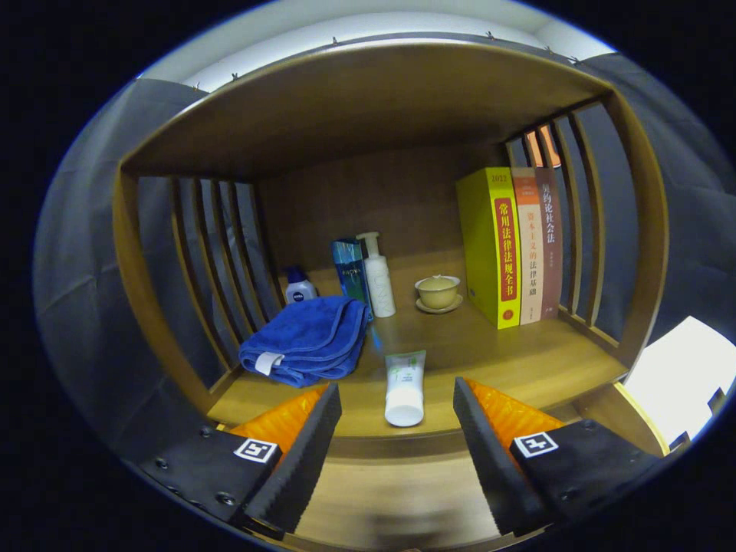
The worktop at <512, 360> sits 25.9 cm from the camera.
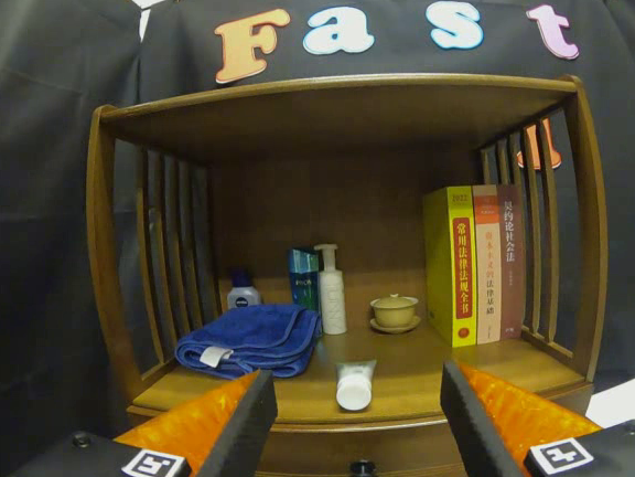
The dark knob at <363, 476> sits 30.0 cm from the camera.
